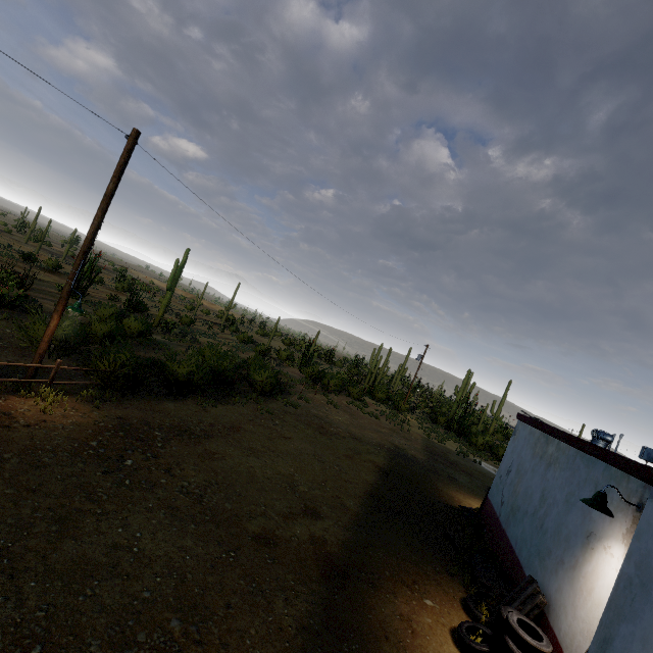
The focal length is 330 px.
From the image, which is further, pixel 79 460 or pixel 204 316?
pixel 204 316

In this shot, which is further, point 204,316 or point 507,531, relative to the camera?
point 204,316

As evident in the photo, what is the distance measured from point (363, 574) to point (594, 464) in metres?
5.27

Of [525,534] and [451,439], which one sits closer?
[525,534]

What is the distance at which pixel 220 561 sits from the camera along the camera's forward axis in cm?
550

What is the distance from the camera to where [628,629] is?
253 centimetres

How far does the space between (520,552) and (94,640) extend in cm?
912

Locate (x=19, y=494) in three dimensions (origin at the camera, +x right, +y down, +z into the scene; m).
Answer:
(-4.96, 2.72, 5.29)

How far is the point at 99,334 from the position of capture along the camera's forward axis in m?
16.1

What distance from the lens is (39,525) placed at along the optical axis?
15.9 feet

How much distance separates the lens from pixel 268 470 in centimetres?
932

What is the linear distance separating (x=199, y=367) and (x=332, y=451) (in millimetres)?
6231

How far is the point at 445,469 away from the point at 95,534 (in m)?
17.5

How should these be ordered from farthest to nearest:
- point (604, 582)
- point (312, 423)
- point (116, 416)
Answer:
point (312, 423)
point (116, 416)
point (604, 582)

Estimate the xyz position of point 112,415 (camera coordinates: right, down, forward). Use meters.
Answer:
(-6.07, 2.53, 9.27)

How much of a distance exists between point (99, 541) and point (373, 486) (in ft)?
27.9

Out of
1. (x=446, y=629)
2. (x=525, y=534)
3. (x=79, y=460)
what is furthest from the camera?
(x=525, y=534)

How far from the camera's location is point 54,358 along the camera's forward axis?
37.8 feet

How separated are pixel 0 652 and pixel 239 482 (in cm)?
506

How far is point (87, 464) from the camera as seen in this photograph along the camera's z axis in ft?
21.8

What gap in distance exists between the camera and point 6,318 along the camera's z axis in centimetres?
1485

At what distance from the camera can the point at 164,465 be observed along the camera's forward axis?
7.67 metres

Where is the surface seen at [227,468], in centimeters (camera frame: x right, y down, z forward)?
(-262, 375, 860)
